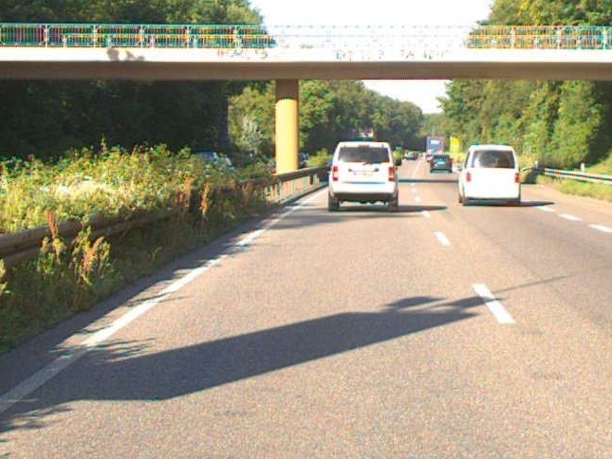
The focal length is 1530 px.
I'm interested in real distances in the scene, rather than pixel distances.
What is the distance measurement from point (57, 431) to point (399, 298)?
7832mm

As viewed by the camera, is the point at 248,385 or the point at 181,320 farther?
the point at 181,320

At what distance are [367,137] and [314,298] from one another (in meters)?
23.1

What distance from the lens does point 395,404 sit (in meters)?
9.30

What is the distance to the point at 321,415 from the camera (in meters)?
8.96

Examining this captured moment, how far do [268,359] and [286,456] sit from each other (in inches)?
142

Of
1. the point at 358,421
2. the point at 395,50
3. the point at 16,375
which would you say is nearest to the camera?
the point at 358,421

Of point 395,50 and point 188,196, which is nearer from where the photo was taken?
point 188,196

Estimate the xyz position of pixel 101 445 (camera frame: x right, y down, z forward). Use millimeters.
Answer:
(-1063, 1072, 8109)

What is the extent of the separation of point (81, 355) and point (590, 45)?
2362 inches

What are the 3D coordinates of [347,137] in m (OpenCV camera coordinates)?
(1.08, -2.25, 39.18)

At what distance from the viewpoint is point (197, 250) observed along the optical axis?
23404 millimetres

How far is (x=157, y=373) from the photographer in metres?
10.7

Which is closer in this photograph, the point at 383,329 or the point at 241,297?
the point at 383,329

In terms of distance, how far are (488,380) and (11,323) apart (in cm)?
420

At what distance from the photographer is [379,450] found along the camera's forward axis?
8.03 m

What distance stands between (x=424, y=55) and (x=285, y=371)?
5951cm

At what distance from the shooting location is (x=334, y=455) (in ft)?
25.6

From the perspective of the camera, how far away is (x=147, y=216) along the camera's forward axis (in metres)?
21.1

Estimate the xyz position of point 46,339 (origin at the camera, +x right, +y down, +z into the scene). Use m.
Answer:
(-2.07, 0.84, 12.45)

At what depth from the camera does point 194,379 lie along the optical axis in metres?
10.3

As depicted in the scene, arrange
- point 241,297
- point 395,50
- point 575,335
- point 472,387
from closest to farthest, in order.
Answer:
point 472,387 → point 575,335 → point 241,297 → point 395,50

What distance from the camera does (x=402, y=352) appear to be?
38.7 feet
